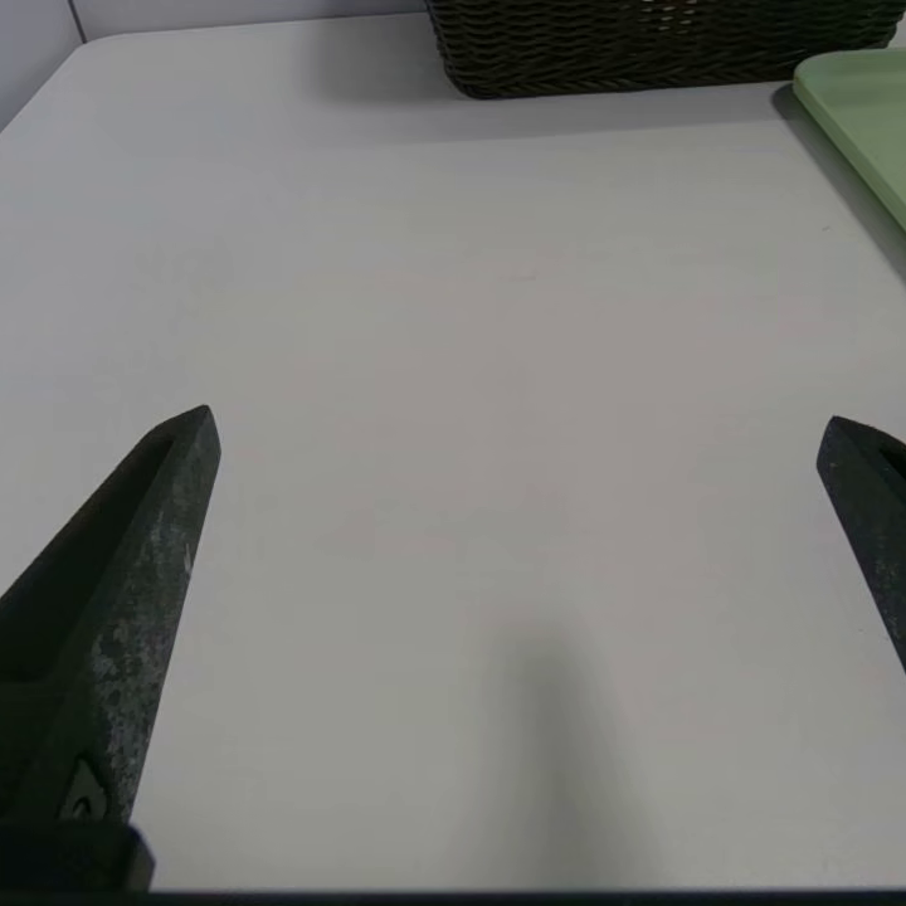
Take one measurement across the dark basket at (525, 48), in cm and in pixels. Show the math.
Physical size ≈ 21.6 cm
Edges: (441, 49), (855, 49)
Size in pixels = 855 − 441 = 414 px
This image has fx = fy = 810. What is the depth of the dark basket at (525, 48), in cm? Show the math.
Depth = focal length × physical size ÷ size in pixels = 810 × 21.6 ÷ 414 = 42.3 cm
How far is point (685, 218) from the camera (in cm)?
33.4
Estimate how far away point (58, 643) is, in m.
0.08
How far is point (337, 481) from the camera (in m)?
0.24
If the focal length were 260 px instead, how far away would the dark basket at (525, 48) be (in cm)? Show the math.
Depth = focal length × physical size ÷ size in pixels = 260 × 21.6 ÷ 414 = 13.6 cm
